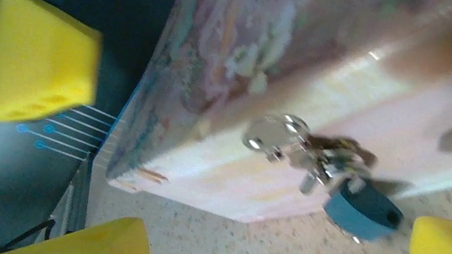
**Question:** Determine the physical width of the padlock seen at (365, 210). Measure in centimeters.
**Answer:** Around 2.6 cm, I'd say.

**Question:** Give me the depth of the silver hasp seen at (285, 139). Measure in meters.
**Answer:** Around 0.099 m.

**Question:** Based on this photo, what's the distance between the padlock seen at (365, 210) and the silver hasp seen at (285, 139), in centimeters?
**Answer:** Around 4.7 cm.

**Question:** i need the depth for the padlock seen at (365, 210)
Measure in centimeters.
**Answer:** I'd say 12.4 cm.

